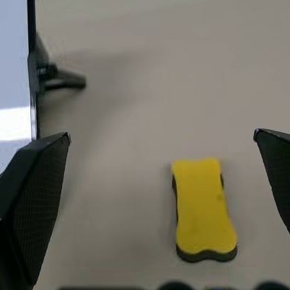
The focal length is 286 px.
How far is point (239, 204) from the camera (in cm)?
20.3
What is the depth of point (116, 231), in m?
0.202
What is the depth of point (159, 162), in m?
0.237
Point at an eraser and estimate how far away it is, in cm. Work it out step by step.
Position in the image: (204, 207)
Opposite edges: (201, 160), (207, 259)
Size in the image = sqrt((207 - 201)^2 + (259 - 160)^2) = 99 px
Real size ≈ 6.7 cm
Depth = focal length * real size / size in the image = 286 * 6.7 / 99 = 19.4 cm
